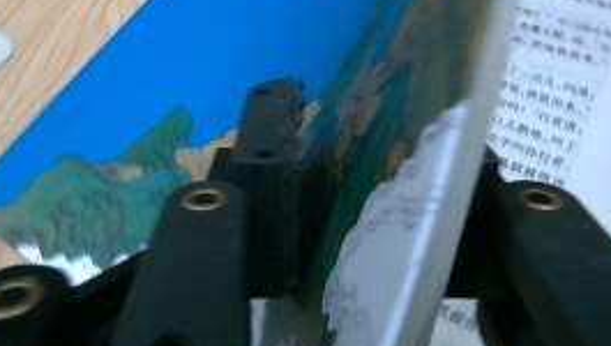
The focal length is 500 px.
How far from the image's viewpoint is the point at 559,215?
0.07 meters

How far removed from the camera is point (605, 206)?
15.3 centimetres

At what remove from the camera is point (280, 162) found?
0.09 metres

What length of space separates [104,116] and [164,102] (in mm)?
24

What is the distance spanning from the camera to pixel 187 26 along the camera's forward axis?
0.644ft

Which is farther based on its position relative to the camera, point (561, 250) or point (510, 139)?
point (510, 139)

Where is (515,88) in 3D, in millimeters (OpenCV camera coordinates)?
(75, -30, 175)

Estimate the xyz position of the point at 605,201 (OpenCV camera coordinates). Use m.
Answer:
(0.092, 0.009, 0.154)

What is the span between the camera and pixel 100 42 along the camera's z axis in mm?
211

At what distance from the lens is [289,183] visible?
0.09 metres

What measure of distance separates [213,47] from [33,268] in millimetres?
136

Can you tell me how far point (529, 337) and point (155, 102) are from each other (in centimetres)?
15.1

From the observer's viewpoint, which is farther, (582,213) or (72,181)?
(72,181)

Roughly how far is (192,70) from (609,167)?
5.79 inches

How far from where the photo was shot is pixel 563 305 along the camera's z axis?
0.06 metres

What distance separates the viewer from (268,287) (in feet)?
0.29

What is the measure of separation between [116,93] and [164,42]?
28 millimetres

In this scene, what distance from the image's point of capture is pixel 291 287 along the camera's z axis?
9.0cm

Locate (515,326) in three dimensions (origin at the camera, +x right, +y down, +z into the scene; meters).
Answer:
(0.030, 0.022, 0.072)

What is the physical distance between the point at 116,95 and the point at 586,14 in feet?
0.60

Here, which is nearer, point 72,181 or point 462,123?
point 462,123
